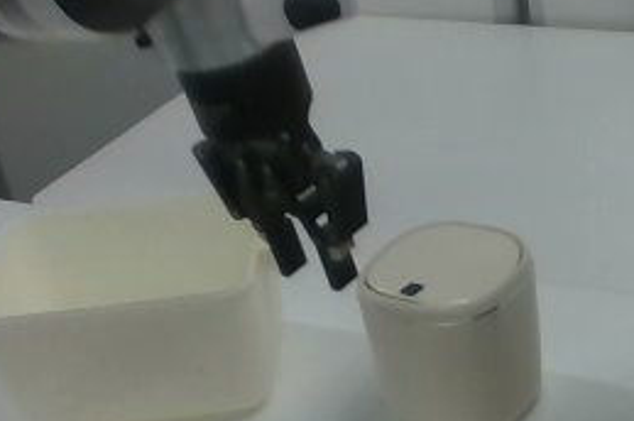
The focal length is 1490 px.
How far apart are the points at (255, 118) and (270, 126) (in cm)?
1.0
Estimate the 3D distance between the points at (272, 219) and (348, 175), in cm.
10.3
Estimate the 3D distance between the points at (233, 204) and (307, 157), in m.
0.100
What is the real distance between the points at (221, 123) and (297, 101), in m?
0.048
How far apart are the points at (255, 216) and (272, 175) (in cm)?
6.6
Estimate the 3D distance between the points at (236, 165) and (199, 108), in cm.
5.7
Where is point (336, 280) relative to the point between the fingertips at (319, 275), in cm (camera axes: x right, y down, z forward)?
1.4, 0.5, -2.9
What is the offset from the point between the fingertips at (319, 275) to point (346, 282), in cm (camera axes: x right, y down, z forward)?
2.1, 0.6, -3.0
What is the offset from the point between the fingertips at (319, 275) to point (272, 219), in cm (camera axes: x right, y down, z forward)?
-3.0, -3.7, -0.9
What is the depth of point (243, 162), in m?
0.947
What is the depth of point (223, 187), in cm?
99.3
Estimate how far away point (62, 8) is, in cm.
75.8
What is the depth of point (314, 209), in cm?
95.0
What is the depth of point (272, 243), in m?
1.002
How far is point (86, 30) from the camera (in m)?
0.775
